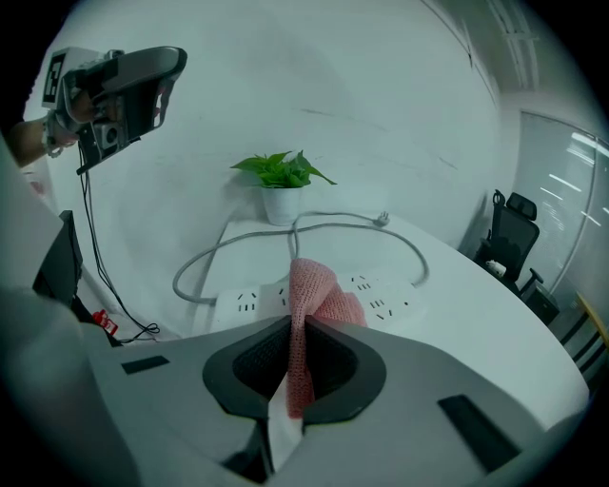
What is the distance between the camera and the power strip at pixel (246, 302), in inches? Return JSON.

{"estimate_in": 5.1}

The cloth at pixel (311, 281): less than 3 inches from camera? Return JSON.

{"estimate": false}

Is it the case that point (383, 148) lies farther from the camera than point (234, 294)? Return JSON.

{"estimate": true}

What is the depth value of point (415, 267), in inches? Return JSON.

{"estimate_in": 9.7}

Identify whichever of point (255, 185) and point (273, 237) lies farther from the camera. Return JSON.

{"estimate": "point (255, 185)"}

